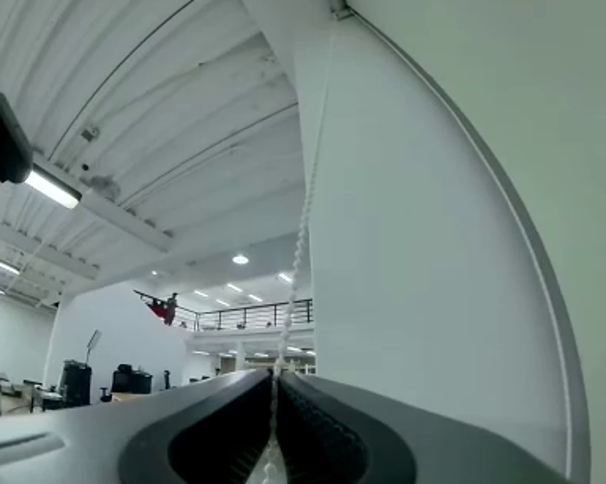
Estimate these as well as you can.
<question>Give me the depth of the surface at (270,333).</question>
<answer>175.6 inches</answer>
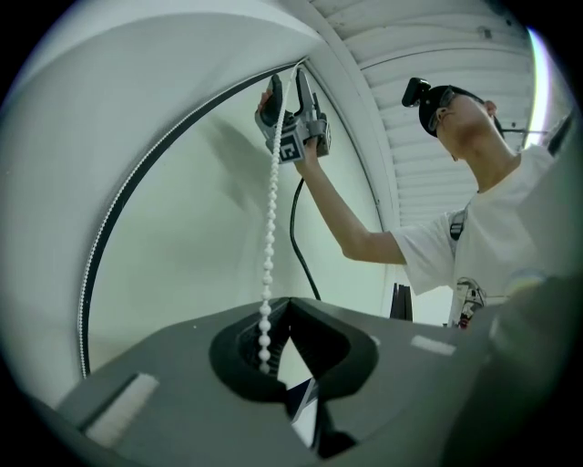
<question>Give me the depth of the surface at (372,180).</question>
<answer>53.7 inches</answer>
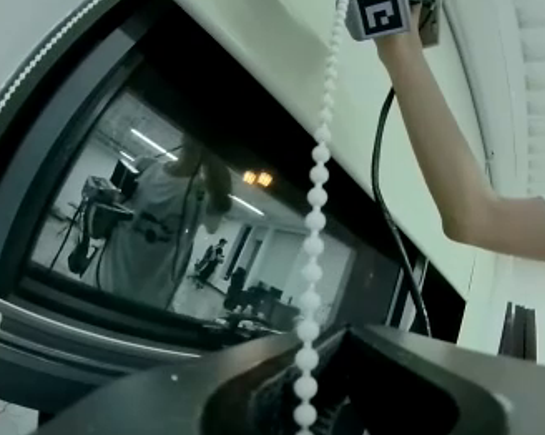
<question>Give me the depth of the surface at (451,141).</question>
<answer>9.8 inches</answer>
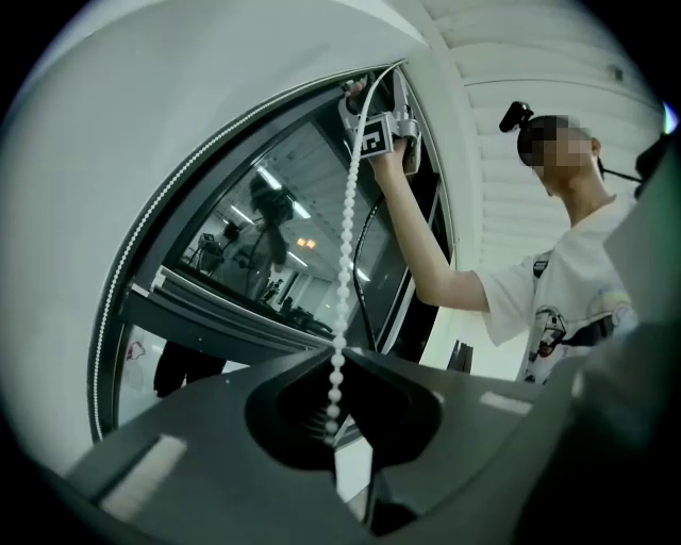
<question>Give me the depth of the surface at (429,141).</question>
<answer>32.1 inches</answer>
